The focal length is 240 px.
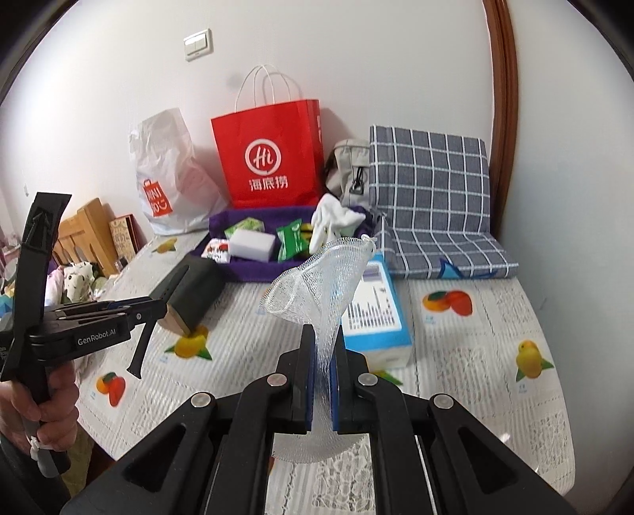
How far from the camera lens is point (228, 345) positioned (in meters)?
0.312

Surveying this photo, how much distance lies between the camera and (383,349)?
23.2 cm

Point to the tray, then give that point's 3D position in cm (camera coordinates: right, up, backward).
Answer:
(253, 269), at (-11.2, -0.1, -39.0)

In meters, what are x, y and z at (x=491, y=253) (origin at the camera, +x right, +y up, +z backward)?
(0.307, 0.029, -0.367)

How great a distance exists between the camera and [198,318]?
1.108 ft

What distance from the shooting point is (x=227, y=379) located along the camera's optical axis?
268 mm

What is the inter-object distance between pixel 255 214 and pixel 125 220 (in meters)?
0.660

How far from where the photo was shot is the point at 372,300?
278 millimetres

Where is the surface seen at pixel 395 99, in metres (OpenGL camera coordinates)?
(0.181, 0.421, -0.477)

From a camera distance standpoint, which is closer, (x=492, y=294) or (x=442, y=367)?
(x=442, y=367)

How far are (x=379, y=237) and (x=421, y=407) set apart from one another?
1.207ft

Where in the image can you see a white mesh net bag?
(321, 273)

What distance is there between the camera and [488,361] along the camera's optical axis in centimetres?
24.9

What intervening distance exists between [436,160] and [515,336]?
1.172 feet

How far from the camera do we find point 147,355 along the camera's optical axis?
0.292 m

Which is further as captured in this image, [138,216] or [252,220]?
[138,216]

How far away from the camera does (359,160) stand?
485 millimetres

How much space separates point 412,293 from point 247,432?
1.131ft

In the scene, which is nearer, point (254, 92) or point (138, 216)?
point (254, 92)
